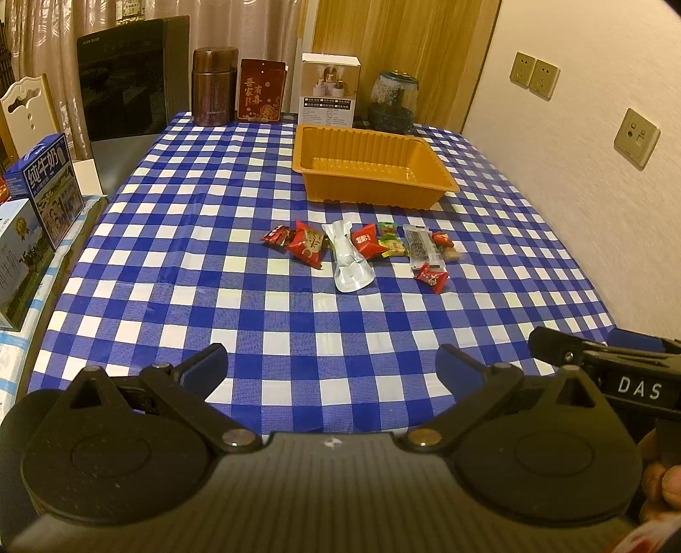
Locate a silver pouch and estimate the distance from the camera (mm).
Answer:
(349,257), 394 mm

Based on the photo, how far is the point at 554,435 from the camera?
5.0 cm

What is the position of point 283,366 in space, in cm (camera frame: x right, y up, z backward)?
(-4.8, -9.5, -29.9)

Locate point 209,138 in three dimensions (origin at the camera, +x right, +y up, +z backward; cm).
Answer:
(-27.4, 29.1, -62.9)

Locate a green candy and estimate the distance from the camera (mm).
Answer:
[392,244], 440 mm

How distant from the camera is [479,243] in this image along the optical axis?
0.496m

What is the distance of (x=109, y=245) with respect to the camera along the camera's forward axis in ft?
1.205

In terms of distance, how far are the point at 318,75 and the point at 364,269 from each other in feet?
1.644

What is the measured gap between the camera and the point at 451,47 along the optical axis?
697mm

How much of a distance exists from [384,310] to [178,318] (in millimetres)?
235

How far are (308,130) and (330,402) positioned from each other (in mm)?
508

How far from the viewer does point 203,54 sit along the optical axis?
0.554 metres

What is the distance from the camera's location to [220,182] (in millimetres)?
510

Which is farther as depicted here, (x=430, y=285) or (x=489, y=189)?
(x=489, y=189)

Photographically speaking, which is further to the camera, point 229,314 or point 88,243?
point 88,243

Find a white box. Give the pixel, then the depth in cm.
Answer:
[328, 89], 64.9 cm

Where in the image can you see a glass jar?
[392, 99]

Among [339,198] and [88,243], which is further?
[339,198]

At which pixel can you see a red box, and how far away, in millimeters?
(261, 90), 657 millimeters

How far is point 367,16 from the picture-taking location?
62.3 cm

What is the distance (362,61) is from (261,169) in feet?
1.497

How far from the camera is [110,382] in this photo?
7.0 centimetres

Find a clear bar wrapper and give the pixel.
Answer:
(419,246)
